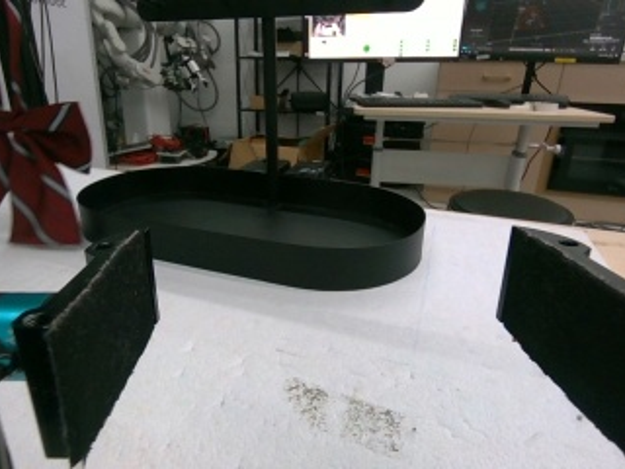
From where the camera sits, does the surface at (426, 235) lie nearer than the surface at (469, 313)?
a: No b: Yes
a
How far does the camera sit from the surface at (200, 223)?
a: 0.379 metres b: 0.591 metres c: 0.922 metres
a
What's the camera depth reading for the surface at (514, 43)?
a: 1.641 metres b: 3.504 metres
a
